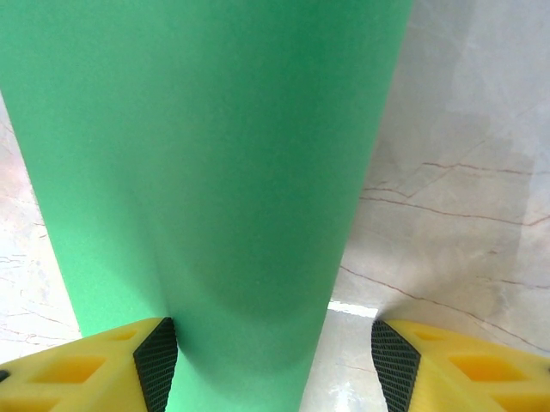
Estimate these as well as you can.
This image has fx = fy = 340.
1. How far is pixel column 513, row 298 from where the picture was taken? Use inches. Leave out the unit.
3.0
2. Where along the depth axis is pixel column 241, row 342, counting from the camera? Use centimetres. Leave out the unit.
9.7
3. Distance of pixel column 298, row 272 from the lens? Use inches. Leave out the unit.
3.2
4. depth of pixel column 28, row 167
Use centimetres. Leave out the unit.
9.0
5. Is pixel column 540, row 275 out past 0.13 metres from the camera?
no
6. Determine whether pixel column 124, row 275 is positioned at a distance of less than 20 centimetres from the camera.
yes
